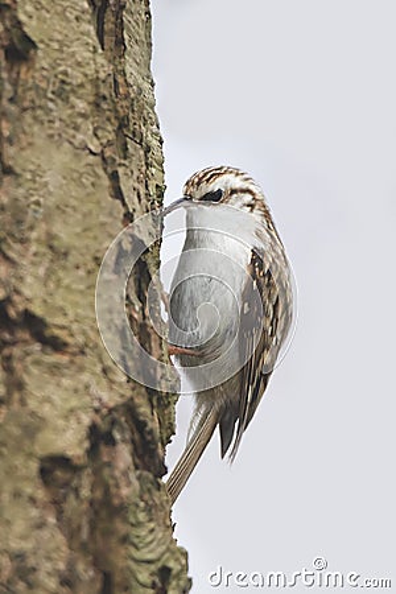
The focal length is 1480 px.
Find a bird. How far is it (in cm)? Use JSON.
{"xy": [225, 308], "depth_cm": 47.3}
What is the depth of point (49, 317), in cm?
31.2
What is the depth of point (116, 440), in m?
0.311
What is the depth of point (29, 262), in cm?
31.3
